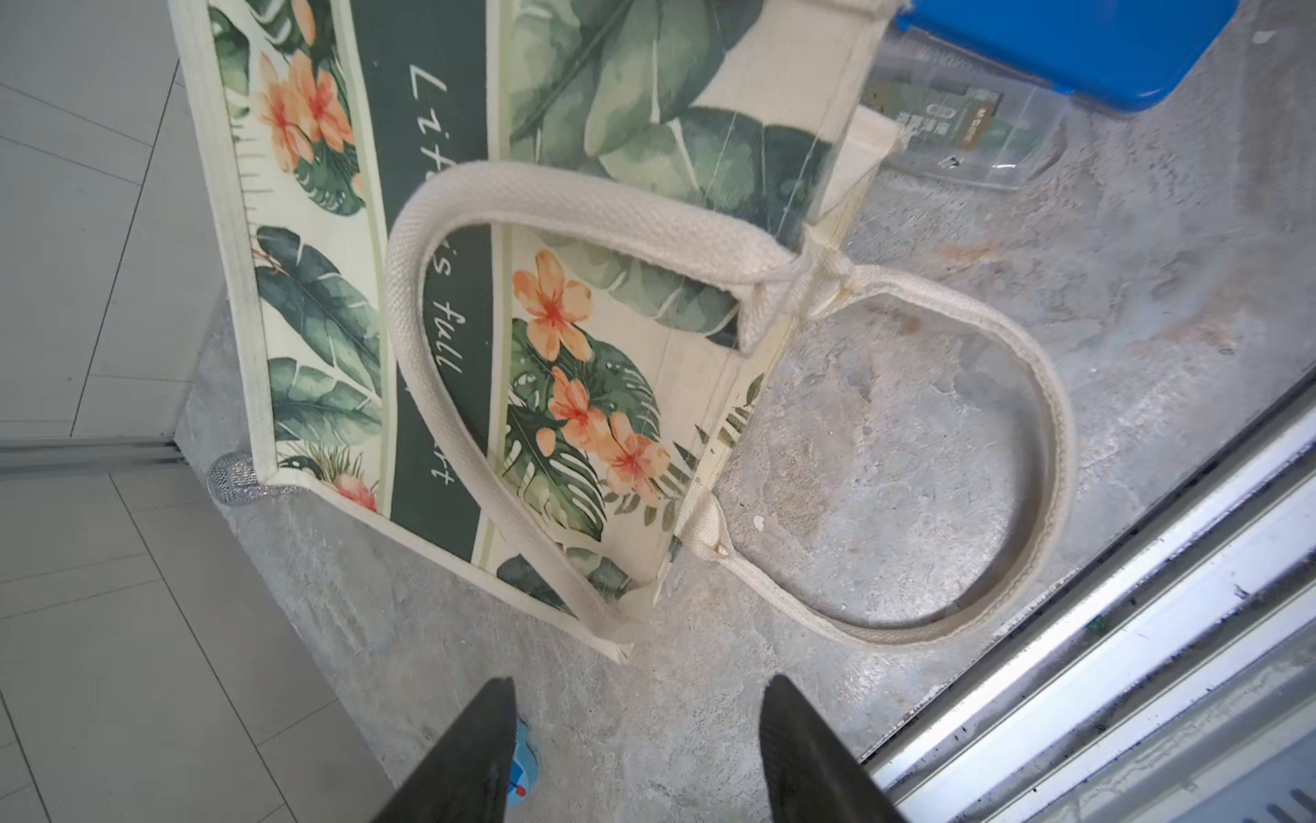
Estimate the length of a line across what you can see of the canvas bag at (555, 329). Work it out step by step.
Real span ≈ 40.1 cm
Edge pixels: (235, 329), (1018, 329)
Span in the image = 1018 - 235 = 783 px
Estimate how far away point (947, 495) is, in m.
0.253
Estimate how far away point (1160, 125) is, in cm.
21.4
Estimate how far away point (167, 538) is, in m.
0.514
